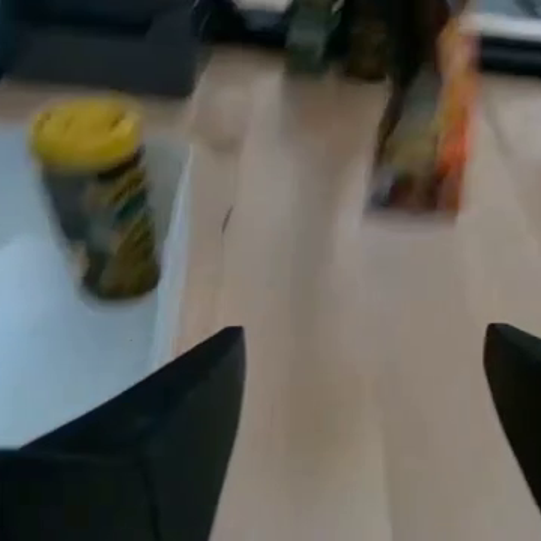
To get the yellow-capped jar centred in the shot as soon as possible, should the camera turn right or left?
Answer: Left.
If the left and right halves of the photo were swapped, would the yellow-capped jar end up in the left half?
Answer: No.
